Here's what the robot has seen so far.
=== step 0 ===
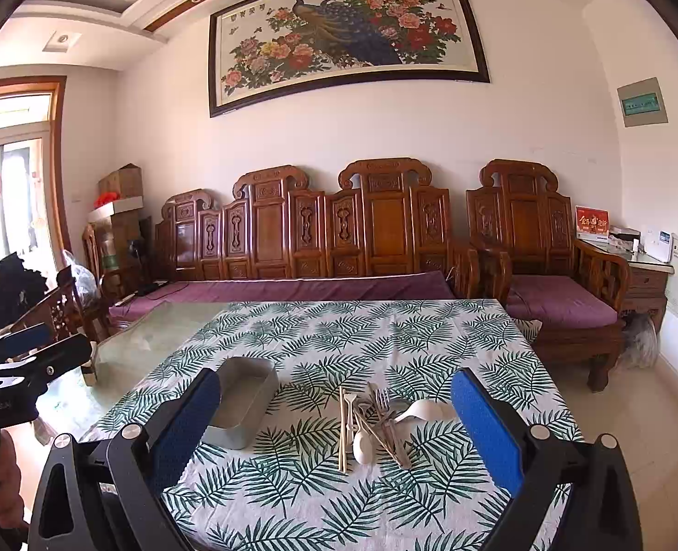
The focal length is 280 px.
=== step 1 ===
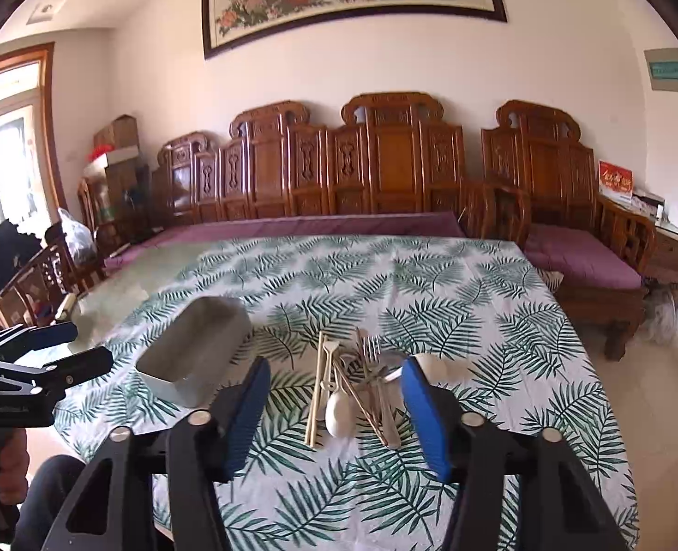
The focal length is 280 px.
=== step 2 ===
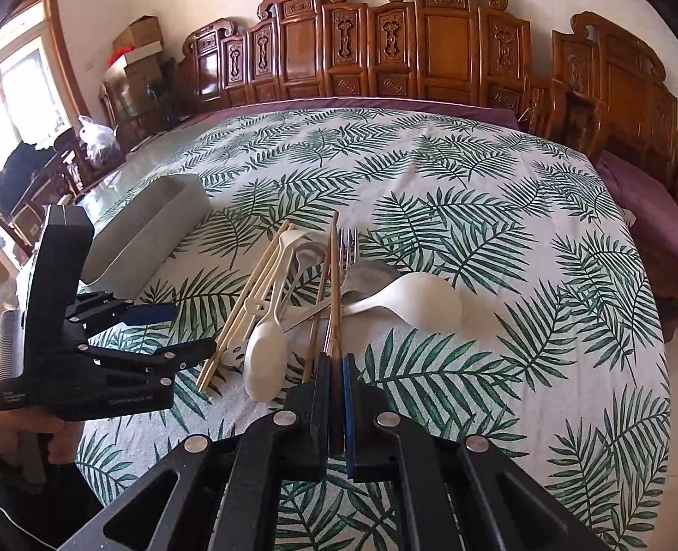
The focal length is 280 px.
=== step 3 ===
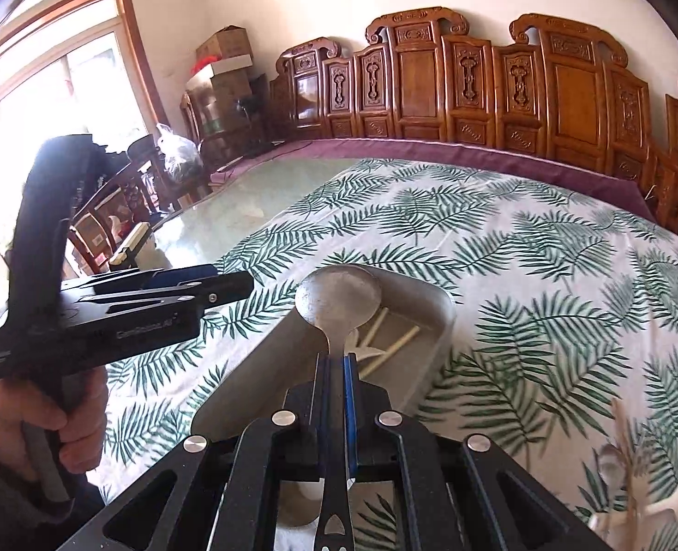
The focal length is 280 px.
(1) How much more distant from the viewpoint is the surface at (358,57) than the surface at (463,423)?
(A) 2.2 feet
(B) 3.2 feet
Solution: (B) 3.2 feet
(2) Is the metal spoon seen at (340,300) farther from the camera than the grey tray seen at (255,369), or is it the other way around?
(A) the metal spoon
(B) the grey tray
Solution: (B) the grey tray
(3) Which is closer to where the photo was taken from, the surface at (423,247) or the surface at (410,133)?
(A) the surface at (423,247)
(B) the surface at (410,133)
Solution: (A) the surface at (423,247)
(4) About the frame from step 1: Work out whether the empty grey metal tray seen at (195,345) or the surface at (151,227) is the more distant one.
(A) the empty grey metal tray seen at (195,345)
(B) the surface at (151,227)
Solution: (B) the surface at (151,227)
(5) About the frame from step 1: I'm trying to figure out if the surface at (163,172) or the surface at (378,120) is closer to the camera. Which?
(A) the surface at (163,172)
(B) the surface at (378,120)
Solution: (B) the surface at (378,120)
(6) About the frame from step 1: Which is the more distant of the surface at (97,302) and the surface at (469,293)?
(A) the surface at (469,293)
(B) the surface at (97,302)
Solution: (B) the surface at (97,302)
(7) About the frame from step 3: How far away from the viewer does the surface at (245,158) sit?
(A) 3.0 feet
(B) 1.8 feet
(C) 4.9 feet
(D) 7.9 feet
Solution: (C) 4.9 feet
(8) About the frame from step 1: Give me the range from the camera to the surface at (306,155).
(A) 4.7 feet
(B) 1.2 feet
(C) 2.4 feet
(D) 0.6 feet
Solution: (A) 4.7 feet
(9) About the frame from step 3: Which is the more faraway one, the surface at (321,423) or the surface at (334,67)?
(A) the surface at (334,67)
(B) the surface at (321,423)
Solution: (A) the surface at (334,67)
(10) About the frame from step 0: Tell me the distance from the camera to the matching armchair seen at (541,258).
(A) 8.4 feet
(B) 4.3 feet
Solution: (B) 4.3 feet
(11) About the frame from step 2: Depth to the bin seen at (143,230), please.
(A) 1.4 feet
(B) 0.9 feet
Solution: (B) 0.9 feet
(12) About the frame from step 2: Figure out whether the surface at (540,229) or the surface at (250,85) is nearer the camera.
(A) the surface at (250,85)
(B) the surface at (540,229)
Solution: (B) the surface at (540,229)
